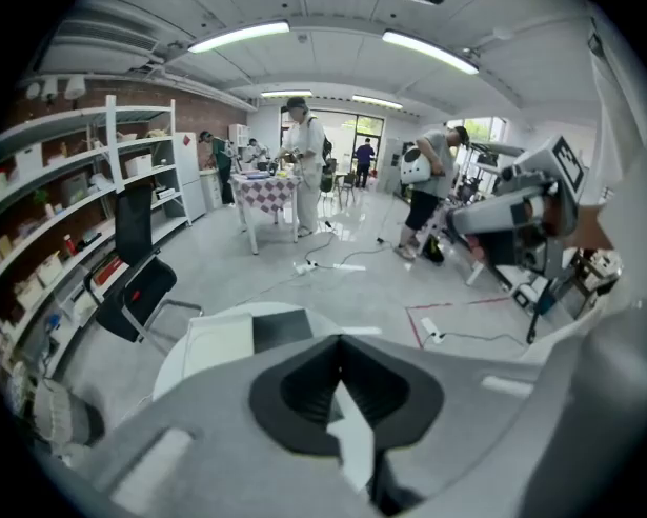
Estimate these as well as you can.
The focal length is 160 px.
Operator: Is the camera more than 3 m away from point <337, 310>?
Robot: No.
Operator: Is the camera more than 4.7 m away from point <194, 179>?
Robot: No.
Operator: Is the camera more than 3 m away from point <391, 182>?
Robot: Yes.
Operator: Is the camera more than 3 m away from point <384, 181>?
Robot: Yes.
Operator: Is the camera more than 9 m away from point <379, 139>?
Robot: No.
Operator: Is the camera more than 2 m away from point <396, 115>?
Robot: Yes.
